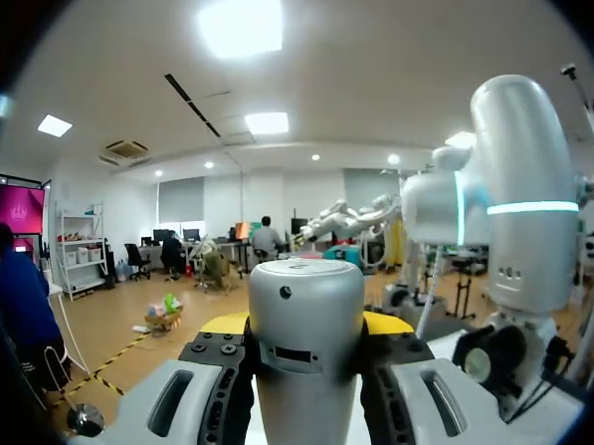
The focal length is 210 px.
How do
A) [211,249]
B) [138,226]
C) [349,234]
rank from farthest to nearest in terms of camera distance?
[138,226]
[211,249]
[349,234]

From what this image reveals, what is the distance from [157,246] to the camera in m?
4.392

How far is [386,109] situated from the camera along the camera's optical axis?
96.26 inches

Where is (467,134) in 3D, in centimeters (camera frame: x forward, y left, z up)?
(270.4, -311.5, 165.1)

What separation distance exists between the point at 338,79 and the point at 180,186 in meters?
4.558

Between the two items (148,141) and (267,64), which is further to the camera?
(148,141)

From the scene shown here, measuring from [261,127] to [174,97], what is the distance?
144.9 centimetres

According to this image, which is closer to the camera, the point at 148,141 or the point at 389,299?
the point at 389,299

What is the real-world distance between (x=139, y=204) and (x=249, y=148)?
10.795 feet

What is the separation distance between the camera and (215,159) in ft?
13.116

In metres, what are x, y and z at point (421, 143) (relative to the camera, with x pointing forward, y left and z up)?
(3.514, -2.486, 1.607)

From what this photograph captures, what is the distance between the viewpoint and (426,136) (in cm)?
315.9

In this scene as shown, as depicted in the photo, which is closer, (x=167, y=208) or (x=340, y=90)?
(x=340, y=90)

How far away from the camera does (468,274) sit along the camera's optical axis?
2.660 meters

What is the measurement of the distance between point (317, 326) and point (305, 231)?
60.14 inches

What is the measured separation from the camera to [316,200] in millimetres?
5017

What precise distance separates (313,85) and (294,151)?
6.538 ft

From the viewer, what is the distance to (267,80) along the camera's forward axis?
1.874 meters

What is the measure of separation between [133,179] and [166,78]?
3806mm

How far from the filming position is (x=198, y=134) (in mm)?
2988

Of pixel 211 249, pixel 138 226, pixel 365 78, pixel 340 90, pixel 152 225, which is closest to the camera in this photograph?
pixel 365 78

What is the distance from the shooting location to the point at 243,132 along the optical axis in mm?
3184

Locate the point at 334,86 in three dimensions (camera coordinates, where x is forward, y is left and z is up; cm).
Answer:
(202.2, -40.7, 156.4)
